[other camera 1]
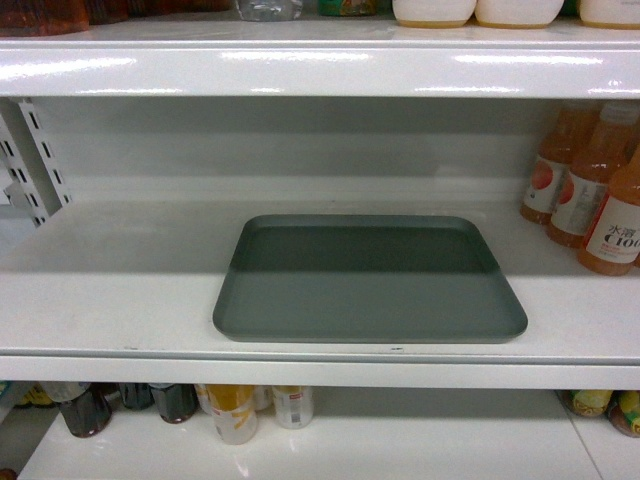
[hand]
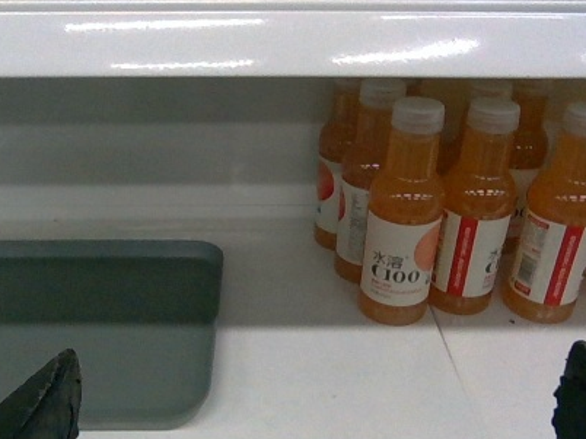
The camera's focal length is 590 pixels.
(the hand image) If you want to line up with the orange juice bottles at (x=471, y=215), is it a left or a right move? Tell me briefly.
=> To reach the orange juice bottles at (x=471, y=215), the hand has to go right.
